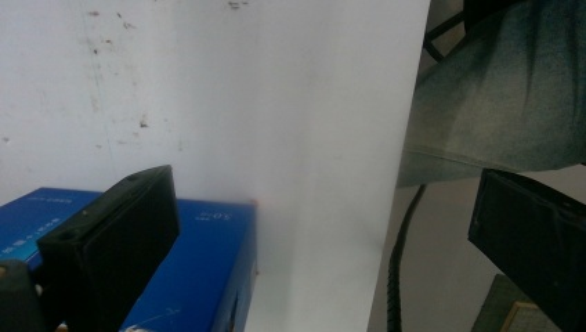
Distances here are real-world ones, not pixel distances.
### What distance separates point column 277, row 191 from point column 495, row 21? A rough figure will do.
About 15 inches

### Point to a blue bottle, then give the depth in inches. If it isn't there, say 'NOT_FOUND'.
NOT_FOUND

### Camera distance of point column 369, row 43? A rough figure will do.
About 10 inches

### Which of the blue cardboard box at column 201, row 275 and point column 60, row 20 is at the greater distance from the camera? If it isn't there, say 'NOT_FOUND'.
Point column 60, row 20

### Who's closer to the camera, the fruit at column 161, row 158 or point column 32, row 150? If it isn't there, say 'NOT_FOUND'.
NOT_FOUND

